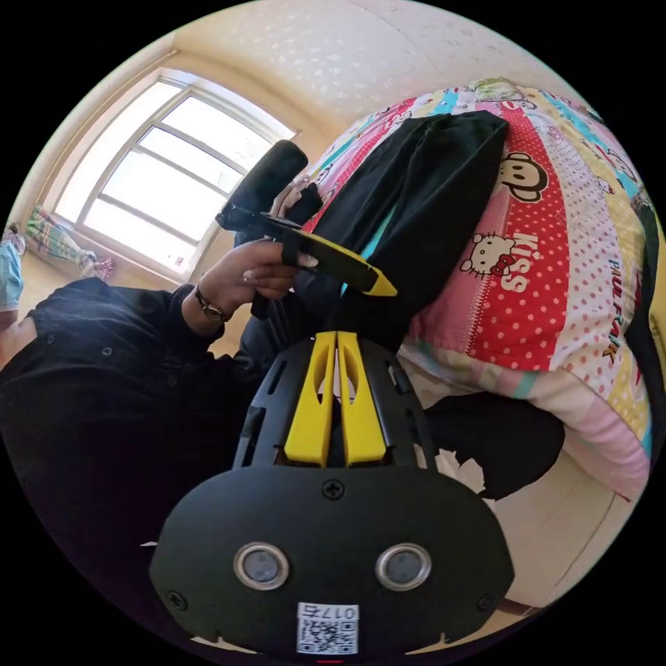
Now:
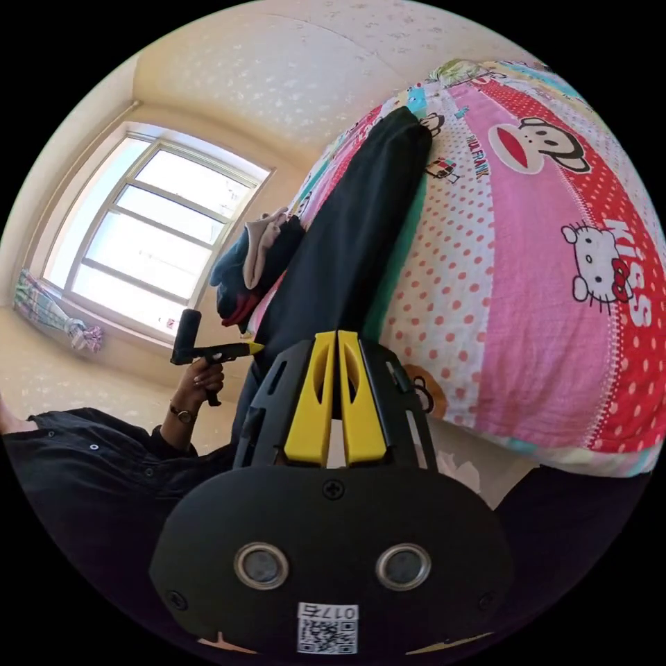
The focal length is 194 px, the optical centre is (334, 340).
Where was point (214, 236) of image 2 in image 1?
[231, 185]
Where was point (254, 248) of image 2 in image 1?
[277, 206]
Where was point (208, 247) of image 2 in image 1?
[224, 194]
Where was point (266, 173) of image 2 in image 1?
[292, 133]
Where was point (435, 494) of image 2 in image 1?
on the gripper
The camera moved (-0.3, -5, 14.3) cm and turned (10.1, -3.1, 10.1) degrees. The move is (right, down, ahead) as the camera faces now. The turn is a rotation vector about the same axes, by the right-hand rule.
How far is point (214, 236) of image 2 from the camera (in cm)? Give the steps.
In image 1: (231, 185)
Lens distortion: too large to triangulate
Estimated depth ≈ 127.4 cm
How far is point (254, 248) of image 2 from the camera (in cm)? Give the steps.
In image 1: (277, 206)
Lens distortion: too large to triangulate
Estimated depth ≈ 47.9 cm
